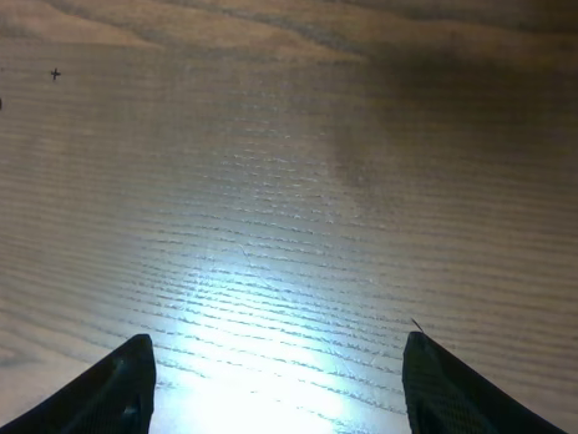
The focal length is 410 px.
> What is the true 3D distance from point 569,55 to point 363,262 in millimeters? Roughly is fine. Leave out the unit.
125
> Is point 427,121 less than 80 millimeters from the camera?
no
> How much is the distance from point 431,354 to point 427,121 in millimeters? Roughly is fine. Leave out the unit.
130
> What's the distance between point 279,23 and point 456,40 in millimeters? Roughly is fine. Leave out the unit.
80
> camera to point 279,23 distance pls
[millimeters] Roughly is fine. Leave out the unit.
191
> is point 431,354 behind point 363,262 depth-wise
no
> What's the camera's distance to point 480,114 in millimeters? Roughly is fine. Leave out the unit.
182
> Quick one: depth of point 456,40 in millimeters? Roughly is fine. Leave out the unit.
180
